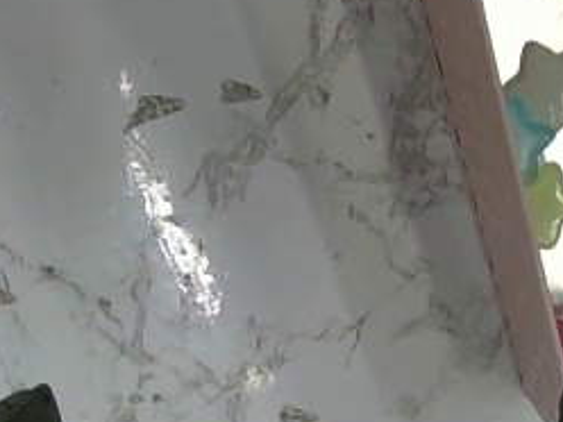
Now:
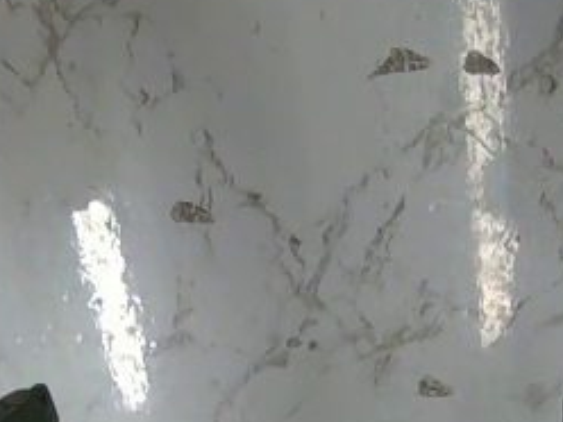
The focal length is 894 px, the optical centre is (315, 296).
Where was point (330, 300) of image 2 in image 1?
[159, 352]
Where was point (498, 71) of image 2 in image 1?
[259, 95]
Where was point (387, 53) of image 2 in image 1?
[135, 104]
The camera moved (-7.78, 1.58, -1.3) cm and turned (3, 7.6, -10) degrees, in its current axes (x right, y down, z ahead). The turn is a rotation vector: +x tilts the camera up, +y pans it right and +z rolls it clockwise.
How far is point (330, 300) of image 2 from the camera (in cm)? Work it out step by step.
Same point in image 1: (159, 352)
Lens distortion: small
With the camera's turn undone = (159, 352) rotated by (-3, -7.6, 10) degrees = (21, 362)
Parallax in x = 21 - 330 = -309 px
Pixels from centre = 21 - 315 = -294 px
Depth = (focal length * move right - pixels from centre * move ahead) / parallax = (894 * (-7.78) - (-294) * (-1.3)) / (-309) = (-6955.32 - 382.2) / (-309) = -7337.52 / (-309) = 23.7 cm
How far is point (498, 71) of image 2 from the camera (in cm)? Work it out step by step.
Same point in image 1: (259, 95)
Lens distortion: small
With the camera's turn undone = (259, 95) rotated by (-3, -7.6, 10) degrees = (172, 124)
Parallax in x = 172 - 498 = -326 px
Pixels from centre = 172 - 315 = -143 px
Depth = (focal length * move right - pixels from centre * move ahead) / parallax = (894 * (-7.78) - (-143) * (-1.3)) / (-326) = (-6955.32 - 185.9) / (-326) = -7141.22 / (-326) = 21.9 cm
